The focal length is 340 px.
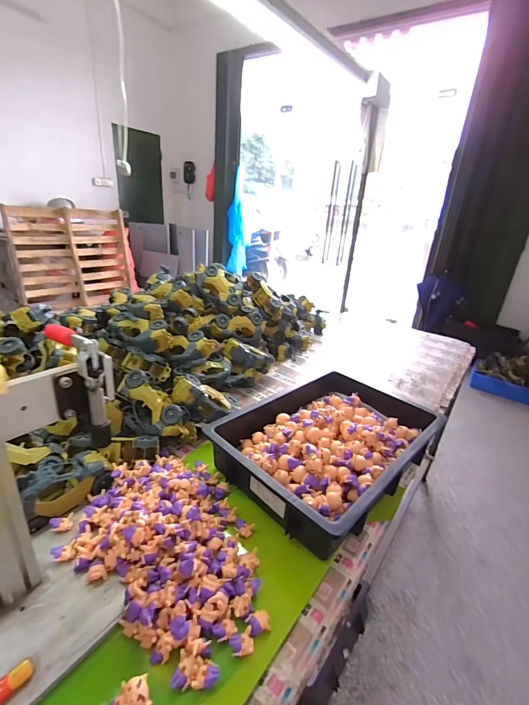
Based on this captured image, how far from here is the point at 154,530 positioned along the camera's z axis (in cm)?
49.6

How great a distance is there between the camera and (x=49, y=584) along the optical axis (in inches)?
18.09

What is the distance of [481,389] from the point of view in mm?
2495

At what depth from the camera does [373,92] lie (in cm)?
124.2

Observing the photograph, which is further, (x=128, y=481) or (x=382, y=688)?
(x=382, y=688)

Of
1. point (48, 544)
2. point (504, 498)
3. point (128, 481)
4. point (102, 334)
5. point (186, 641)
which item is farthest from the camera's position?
point (504, 498)

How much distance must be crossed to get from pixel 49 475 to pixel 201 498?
0.245m

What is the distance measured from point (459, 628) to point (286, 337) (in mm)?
1080

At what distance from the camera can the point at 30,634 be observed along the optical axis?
401mm

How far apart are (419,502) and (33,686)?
1.561m

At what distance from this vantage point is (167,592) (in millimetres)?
434

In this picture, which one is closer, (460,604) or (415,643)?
(415,643)

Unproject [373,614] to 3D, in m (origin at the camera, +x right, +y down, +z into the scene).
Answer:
(0.360, 0.867, 1.116)

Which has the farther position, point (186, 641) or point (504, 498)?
point (504, 498)

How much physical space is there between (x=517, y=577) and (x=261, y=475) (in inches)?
51.99

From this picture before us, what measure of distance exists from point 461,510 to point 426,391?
82.2 centimetres

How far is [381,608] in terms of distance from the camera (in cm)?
113.5

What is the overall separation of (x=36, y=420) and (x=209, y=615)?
0.322 meters

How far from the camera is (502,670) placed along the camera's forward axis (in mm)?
968

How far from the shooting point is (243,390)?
99.4 cm

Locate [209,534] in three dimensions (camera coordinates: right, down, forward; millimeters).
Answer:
(-84, 280, 520)

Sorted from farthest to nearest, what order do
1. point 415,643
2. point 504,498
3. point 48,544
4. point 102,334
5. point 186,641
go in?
point 504,498 > point 415,643 > point 102,334 > point 48,544 > point 186,641

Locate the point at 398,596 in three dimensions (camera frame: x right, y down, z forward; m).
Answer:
(0.465, 0.845, 1.167)
